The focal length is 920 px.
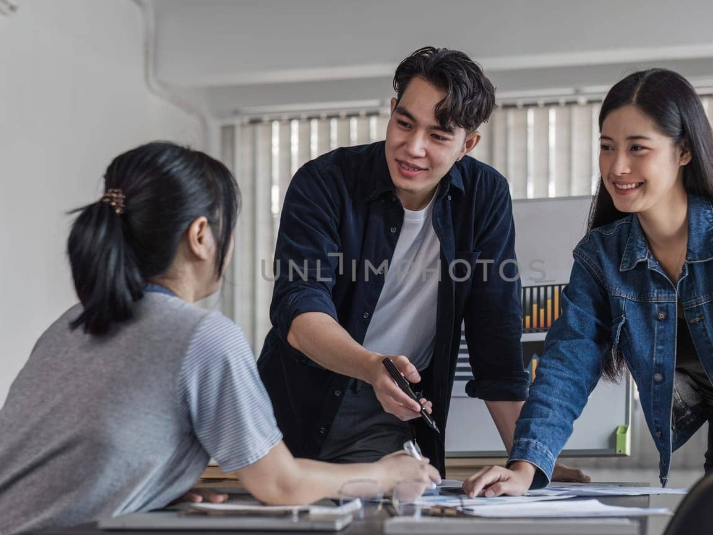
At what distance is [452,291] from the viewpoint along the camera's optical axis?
2.00 m

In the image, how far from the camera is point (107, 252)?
1255 millimetres

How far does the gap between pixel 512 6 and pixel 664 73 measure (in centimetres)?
288

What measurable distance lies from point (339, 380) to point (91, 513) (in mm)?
859

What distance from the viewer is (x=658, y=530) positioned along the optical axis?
4283 millimetres

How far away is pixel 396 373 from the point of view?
1.59 meters

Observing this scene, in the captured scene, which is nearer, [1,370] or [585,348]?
[585,348]

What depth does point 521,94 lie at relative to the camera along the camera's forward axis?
195 inches

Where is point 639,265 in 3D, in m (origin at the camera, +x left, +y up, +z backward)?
(-0.52, 0.00, -1.66)

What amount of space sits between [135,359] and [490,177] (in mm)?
1141

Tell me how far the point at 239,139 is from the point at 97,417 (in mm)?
4465

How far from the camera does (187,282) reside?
4.41 feet

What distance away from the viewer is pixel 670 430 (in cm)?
165

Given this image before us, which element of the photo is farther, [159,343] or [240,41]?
[240,41]

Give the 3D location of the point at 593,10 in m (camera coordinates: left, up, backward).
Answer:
(-1.12, 1.22, -4.31)

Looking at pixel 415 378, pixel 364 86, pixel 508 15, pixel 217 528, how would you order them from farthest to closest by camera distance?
pixel 364 86 → pixel 508 15 → pixel 415 378 → pixel 217 528

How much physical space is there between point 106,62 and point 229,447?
3.68 meters

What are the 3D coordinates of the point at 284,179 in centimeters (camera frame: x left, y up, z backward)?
(42, 52, -543)

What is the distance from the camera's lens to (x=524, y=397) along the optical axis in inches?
81.2

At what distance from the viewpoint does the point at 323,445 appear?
2.01 metres

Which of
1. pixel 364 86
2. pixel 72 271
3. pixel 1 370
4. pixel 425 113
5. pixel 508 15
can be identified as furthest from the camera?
pixel 364 86

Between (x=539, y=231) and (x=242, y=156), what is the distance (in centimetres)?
271
